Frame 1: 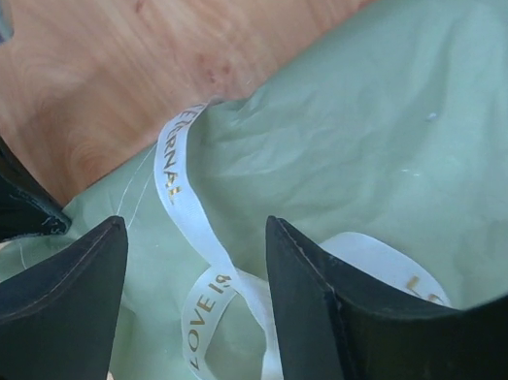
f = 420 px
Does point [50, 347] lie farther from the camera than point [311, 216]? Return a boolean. false
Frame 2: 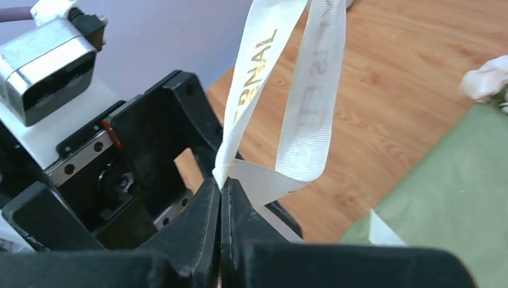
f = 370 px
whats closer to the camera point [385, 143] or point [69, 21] point [69, 21]
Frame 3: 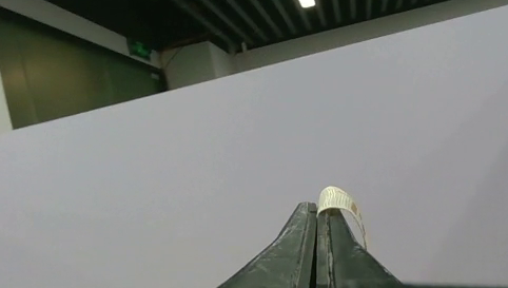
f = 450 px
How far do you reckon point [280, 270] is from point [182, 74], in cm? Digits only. 510.4
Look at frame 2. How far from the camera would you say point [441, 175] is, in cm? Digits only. 41.6
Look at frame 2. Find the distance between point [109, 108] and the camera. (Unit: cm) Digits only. 20.8
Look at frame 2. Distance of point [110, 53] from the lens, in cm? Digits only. 68.5
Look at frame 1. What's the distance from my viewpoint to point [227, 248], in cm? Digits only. 21.3
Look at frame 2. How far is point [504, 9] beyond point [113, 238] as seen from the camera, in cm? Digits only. 38.8
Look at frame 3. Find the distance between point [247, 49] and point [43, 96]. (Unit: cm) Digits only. 238.4
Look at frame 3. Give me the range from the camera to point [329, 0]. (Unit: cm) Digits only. 441.8
